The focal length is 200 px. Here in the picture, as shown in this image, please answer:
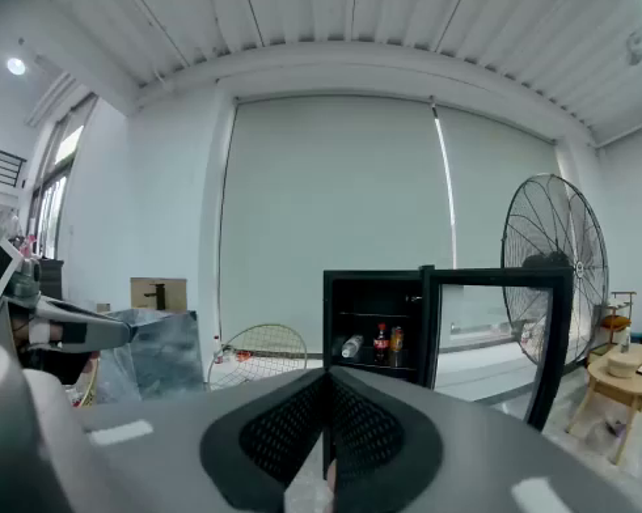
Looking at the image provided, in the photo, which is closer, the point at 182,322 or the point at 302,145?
the point at 182,322

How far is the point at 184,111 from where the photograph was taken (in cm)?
131.4

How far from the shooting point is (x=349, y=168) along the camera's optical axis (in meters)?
1.400

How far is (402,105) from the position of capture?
4.667 ft

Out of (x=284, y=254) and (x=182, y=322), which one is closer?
(x=182, y=322)

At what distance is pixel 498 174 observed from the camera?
1.306 metres

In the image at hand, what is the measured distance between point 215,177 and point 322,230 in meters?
0.915

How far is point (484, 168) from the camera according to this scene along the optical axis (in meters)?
1.321

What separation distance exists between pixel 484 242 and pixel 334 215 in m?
1.188

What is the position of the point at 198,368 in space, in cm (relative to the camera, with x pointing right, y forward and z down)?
(-76.3, 100.0, 67.4)

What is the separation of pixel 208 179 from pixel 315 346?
1417mm

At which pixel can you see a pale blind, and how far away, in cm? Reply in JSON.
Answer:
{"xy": [333, 191], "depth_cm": 139.2}

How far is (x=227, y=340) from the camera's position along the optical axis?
1.358m

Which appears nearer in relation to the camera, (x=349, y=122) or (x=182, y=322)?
(x=182, y=322)

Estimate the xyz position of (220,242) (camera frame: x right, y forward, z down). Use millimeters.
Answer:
(-762, 1427, -112)

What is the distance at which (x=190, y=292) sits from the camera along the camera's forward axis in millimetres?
1177

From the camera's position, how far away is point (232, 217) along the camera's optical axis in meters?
1.437

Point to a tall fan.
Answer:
[553,257]

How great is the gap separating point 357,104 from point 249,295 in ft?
5.818
